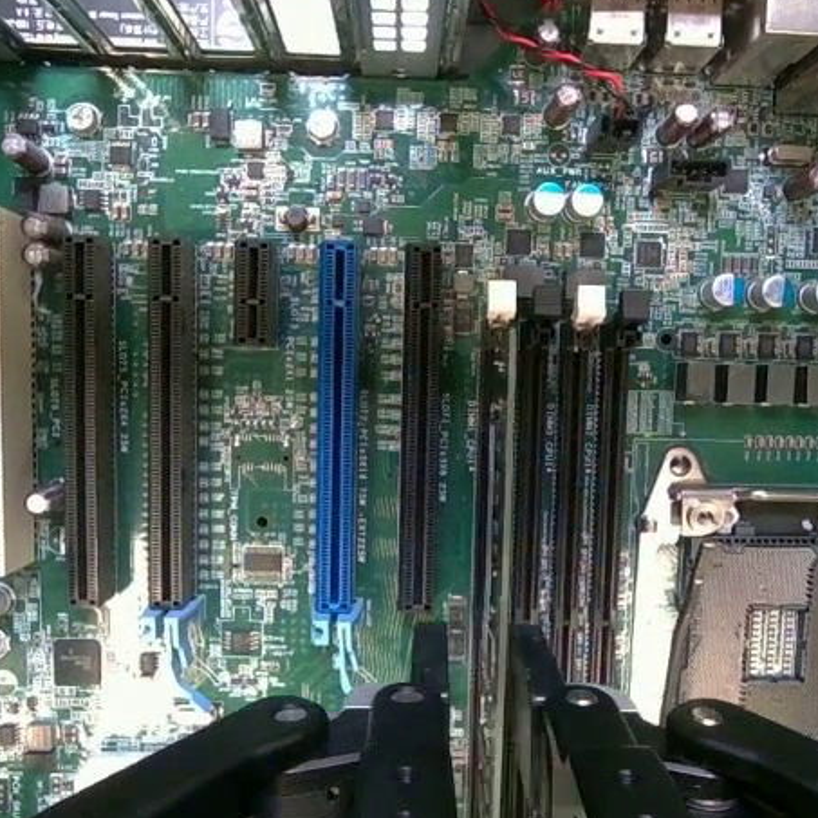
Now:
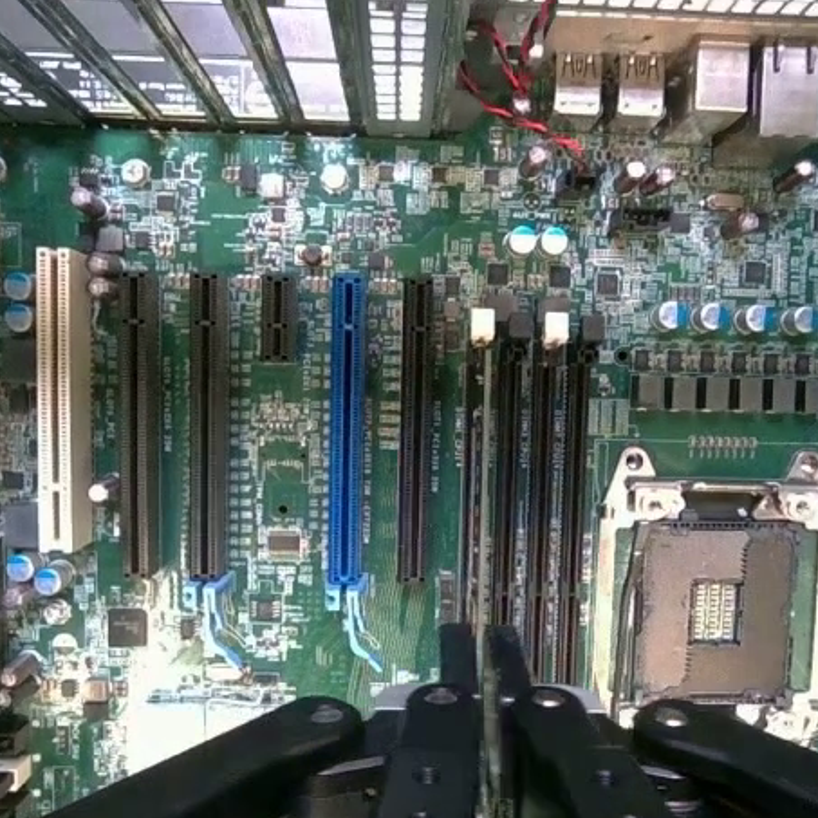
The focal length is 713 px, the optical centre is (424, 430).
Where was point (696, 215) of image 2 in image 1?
[754, 172]
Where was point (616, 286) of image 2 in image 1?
[659, 256]
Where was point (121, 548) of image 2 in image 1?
[67, 569]
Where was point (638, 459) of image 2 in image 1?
[684, 462]
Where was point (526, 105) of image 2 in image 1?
[554, 36]
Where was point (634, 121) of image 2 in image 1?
[685, 56]
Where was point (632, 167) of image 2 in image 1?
[682, 110]
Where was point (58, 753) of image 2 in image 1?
out of view
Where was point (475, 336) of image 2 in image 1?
[493, 314]
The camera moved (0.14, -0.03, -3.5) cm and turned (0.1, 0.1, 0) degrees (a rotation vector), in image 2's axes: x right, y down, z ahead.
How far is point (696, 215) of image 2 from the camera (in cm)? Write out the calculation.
Same point in image 1: (754, 172)
Lens distortion: small
Without the rotation = (754, 172) rotated by (-0.1, -0.1, 0) degrees = (752, 174)
Shift in x = 752 - 696 = 56 px
Pixels from centre = 752 - 424 = 328 px
Depth = (focal length * move right - pixels from centre * move ahead) / shift = (713 * 0.14 - 328 * (-3.5)) / 56 = (99.82 - (-1148)) / 56 = 1247.82 / 56 = 22.3 cm
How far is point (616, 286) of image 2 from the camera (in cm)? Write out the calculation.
Same point in image 1: (659, 256)
Lens distortion: small
Without the rotation = (659, 256) rotated by (-0.1, -0.1, 0) degrees = (658, 257)
Shift in x = 658 - 616 = 42 px
Pixels from centre = 658 - 424 = 234 px
Depth = (focal length * move right - pixels from centre * move ahead) / shift = (713 * 0.14 - 234 * (-3.5)) / 42 = (99.82 - (-819)) / 42 = 918.82 / 42 = 21.9 cm
